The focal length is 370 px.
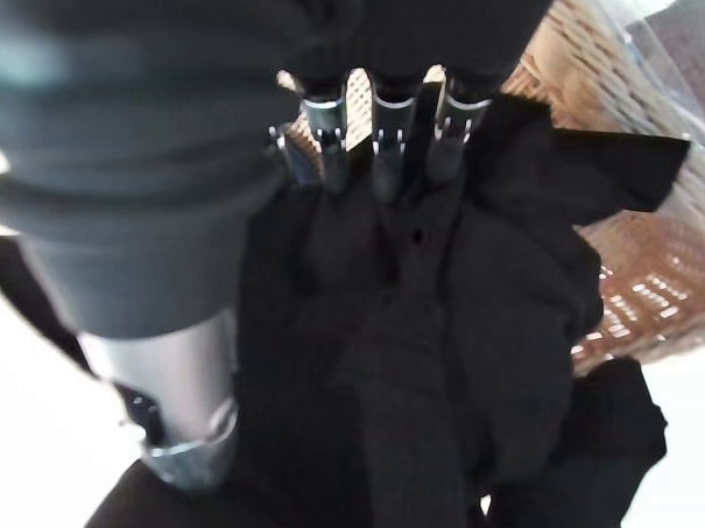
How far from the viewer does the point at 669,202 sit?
0.654 ft

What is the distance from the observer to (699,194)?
0.590 feet

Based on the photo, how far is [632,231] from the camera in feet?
0.765

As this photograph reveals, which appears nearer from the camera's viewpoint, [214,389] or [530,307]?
[214,389]

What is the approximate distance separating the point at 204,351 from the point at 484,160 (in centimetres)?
12.0

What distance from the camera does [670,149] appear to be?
0.465 feet

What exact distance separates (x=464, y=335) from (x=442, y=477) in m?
0.047

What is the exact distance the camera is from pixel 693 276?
209 millimetres

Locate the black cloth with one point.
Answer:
(470, 297)

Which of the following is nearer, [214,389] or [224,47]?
[224,47]

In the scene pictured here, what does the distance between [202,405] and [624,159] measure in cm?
16.3

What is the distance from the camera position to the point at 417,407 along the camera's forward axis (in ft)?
0.372

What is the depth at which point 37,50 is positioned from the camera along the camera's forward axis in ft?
0.114

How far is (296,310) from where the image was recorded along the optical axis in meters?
0.127

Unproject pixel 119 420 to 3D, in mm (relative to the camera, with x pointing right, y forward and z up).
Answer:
(-43, 65, -29)

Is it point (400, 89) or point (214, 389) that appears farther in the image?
point (400, 89)

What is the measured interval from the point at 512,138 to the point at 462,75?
0.060m

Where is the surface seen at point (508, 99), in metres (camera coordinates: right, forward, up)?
(0.060, 0.149, 0.063)
